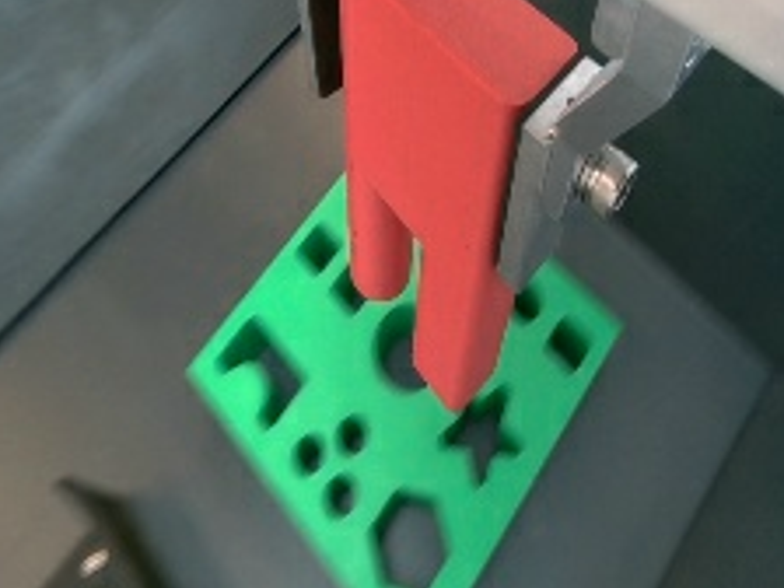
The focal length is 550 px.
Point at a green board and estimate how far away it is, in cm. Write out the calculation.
Location: (404, 498)
Edges: (229, 323), (525, 496)
Apparent size = √((525 − 229)² + (496 − 323)²) = 343 px
True size ≈ 23.7 cm
Distance from the camera = focal length × true size / apparent size = 550 × 23.7 / 343 = 38.0 cm
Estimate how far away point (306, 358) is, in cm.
40.9
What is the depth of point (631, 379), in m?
0.44
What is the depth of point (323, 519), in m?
0.37
